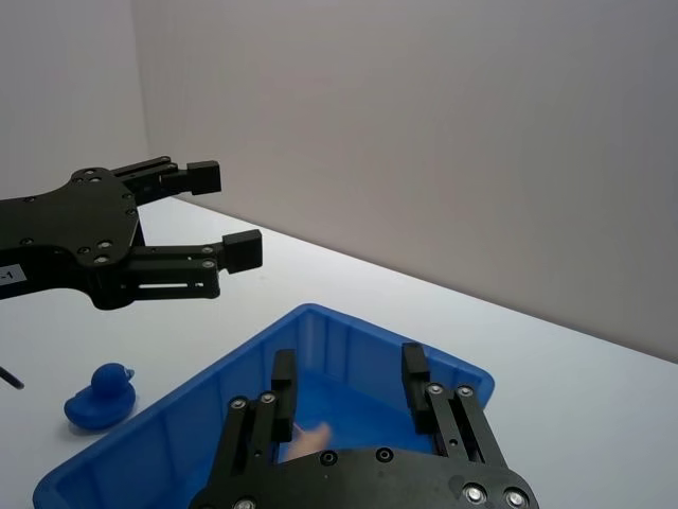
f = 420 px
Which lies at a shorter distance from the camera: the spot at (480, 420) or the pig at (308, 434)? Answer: spot at (480, 420)
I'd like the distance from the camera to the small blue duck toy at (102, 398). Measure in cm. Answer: 33.0
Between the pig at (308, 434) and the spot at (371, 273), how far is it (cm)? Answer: 28.7
